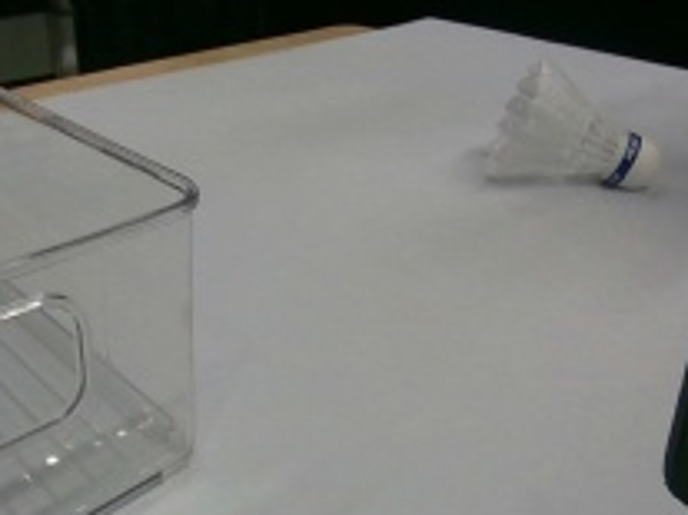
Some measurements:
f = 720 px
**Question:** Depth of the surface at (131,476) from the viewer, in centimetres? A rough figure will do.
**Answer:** 17 centimetres

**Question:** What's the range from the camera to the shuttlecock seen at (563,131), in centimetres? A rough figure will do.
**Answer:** 37 centimetres

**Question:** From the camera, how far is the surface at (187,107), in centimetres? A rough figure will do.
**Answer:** 45 centimetres

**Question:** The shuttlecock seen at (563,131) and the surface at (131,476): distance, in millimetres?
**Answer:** 275 millimetres

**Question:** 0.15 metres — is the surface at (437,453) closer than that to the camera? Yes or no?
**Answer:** no

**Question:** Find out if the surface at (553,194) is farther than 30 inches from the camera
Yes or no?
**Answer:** no

